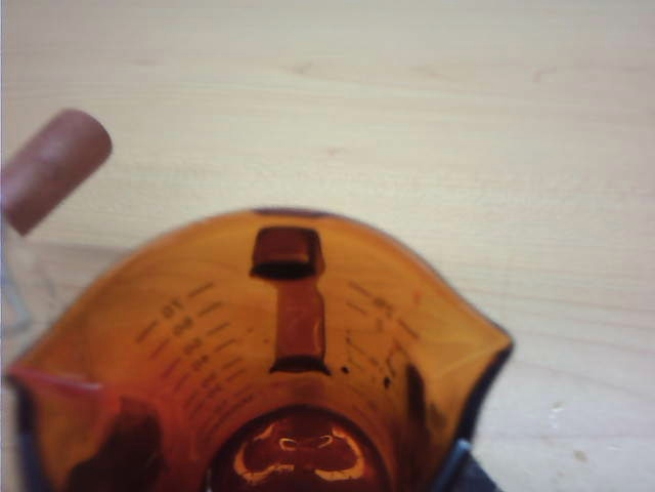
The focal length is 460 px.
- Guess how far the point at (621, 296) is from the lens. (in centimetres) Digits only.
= 14.5
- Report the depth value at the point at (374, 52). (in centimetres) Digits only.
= 27.3
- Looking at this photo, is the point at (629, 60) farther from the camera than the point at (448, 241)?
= Yes
